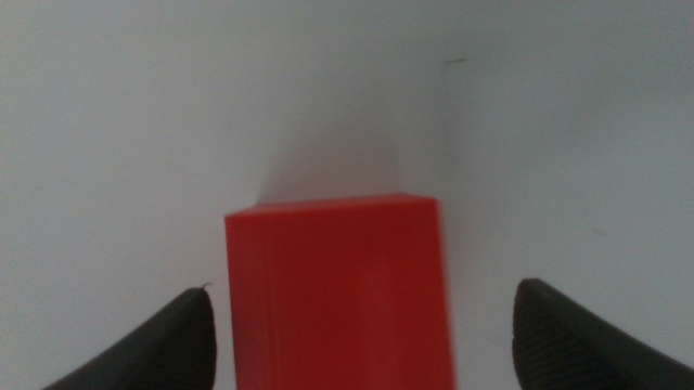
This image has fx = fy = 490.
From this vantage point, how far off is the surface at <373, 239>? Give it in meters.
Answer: 0.141 meters or so.
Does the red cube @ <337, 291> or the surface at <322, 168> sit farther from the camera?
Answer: It's the surface at <322, 168>.
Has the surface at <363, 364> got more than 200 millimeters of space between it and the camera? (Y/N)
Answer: N
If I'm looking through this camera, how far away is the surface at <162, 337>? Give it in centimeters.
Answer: About 9.3 centimeters from the camera.
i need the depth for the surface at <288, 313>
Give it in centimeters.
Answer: Roughly 13.2 centimeters from the viewpoint.
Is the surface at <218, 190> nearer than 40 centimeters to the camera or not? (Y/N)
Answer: Y
